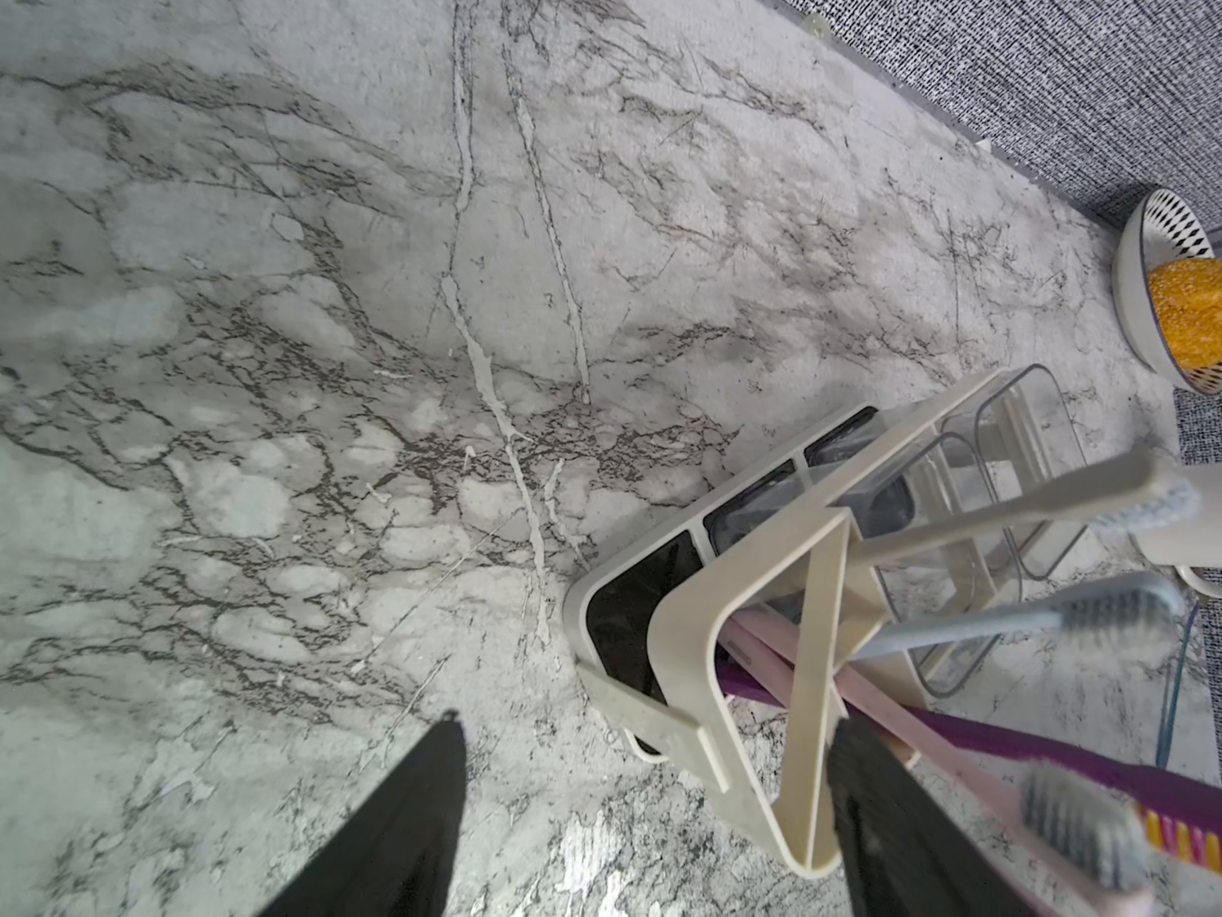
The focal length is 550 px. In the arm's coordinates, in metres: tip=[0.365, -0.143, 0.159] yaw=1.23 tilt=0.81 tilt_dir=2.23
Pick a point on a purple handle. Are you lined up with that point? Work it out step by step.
Purple handle: pixel (1181, 799)
Spot straight below the gripper: (459, 633)
Error right in the image: about 0.146 m
Error up in the image: about -0.029 m
Image right, in the arm's axes = (cos(yaw), sin(yaw)) = (cos(1.23), sin(1.23)) = (0.334, 0.942)
Image up, in the arm's axes = (-sin(yaw), cos(yaw)) = (-0.942, 0.334)
Move = error right * image right + error up * image up = 0.146 * (0.334, 0.942) + (-0.029) * (-0.942, 0.334) = (0.076, 0.128) m
Goal = tip + move = (0.365, -0.143) + (0.076, 0.128) = (0.441, -0.015) m
Distance to move = sqrt(0.076^2 + 0.128^2) = 0.149 m
Lined up (within 0.02 m)? 0.149 >= 0.02, so no
